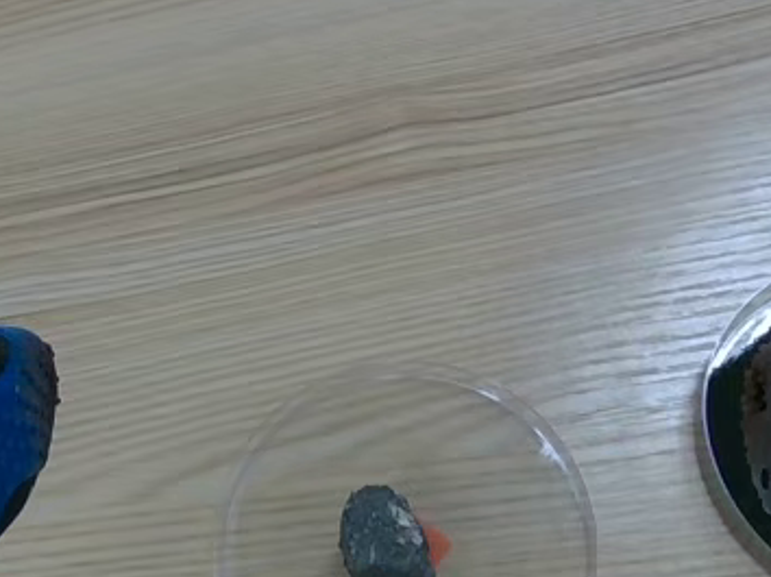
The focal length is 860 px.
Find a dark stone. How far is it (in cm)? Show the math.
Position in the image: (384, 543)
Edges: (340, 546), (427, 546)
Size in pixels = 427 - 340 = 87 px
Real size ~ 1.9 cm
Depth = focal length * real size / size in pixels = 860 * 1.9 / 87 = 18.8 cm
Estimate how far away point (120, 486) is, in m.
0.229
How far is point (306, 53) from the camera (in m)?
0.275
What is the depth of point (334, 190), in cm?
25.3
